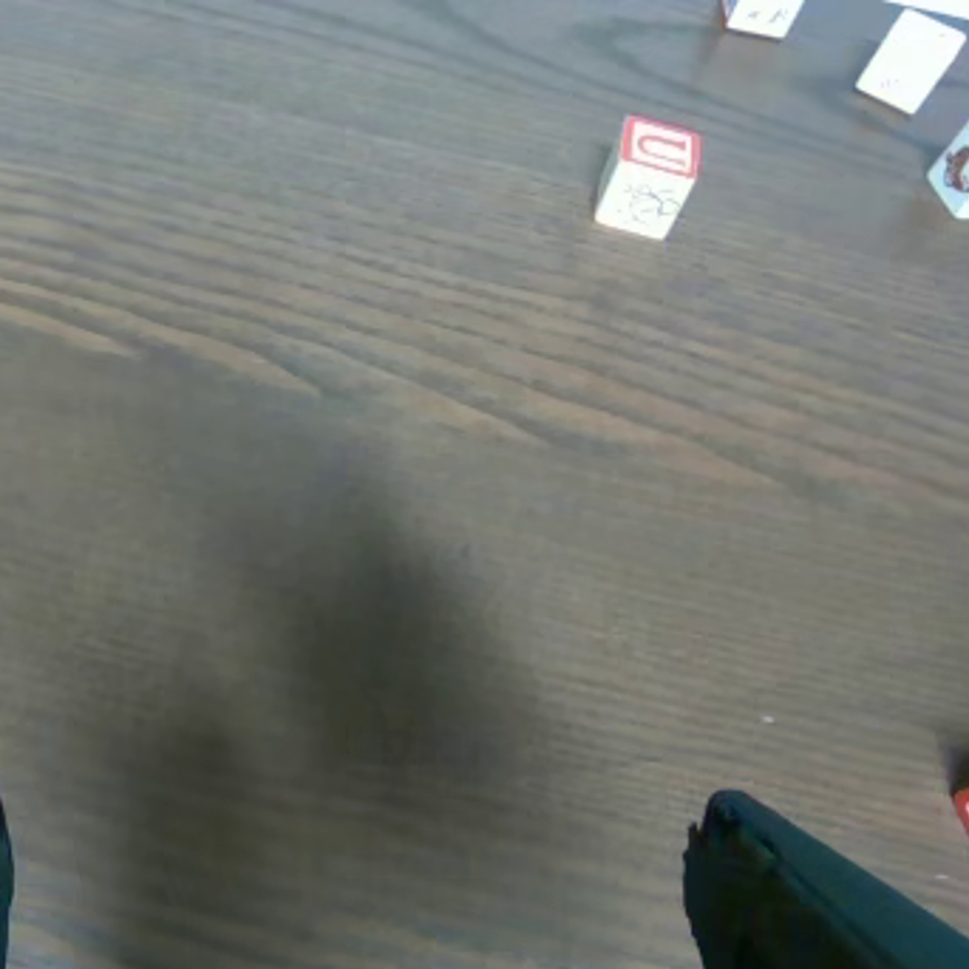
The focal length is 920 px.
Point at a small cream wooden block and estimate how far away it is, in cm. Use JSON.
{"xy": [650, 174], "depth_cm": 34.5}
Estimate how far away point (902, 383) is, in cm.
34.2
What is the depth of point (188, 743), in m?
0.24
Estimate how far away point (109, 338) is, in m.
0.30
